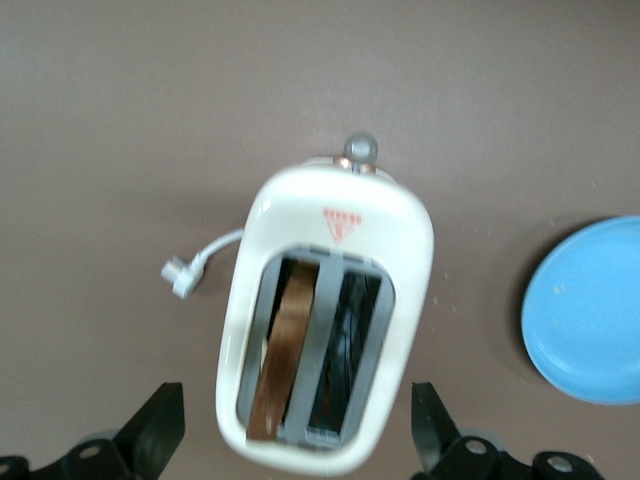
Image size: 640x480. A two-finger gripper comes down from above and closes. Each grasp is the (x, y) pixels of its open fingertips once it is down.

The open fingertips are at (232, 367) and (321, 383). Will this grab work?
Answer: Yes

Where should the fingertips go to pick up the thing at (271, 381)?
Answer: [[245, 361], [309, 378]]

